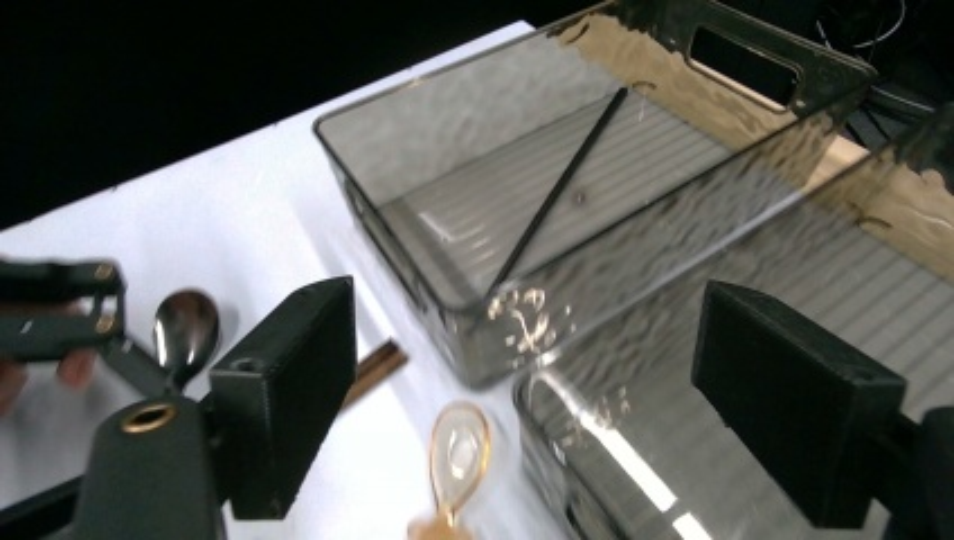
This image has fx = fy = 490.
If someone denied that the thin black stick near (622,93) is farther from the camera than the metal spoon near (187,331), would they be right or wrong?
Wrong.
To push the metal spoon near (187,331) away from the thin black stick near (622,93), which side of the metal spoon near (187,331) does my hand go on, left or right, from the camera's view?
Right.
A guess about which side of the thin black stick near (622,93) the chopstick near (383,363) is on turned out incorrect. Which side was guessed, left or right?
Right.
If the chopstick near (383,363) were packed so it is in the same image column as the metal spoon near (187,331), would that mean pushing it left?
Yes.
